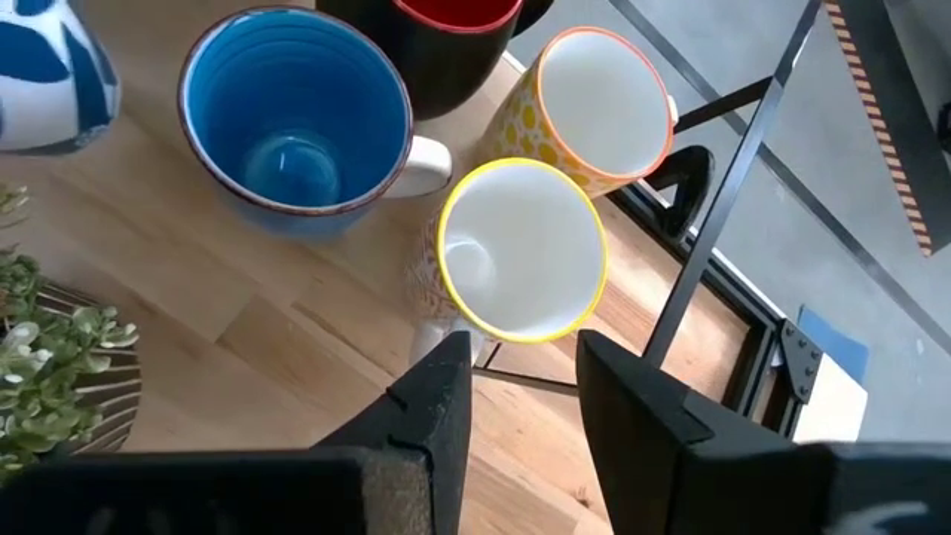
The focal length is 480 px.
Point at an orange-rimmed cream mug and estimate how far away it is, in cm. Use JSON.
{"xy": [604, 103], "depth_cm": 27.5}
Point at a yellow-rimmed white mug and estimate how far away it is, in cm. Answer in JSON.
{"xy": [519, 248], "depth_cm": 25.9}
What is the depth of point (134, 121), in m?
0.29
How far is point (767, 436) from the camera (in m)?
0.06
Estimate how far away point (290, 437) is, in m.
0.30
